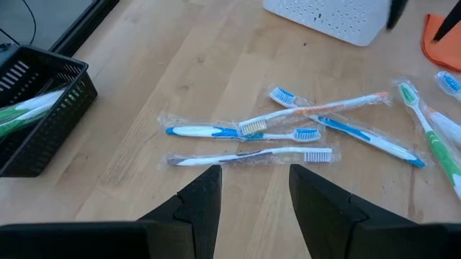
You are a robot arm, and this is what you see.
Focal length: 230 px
[request] To get to the green toothbrush at (408, 94), does the white toothbrush at (315, 155) need to travel up or down in the frame?
[reply] Up.
[request] Relative position in the image: is the green toothbrush at (408, 94) right or left of the white toothbrush at (315, 155)?
[reply] Right.
[request] Judging by the photo, is the black basket at (37, 71) more to the left or more to the right than the green toothbrush at (408, 94)?
[reply] Left.
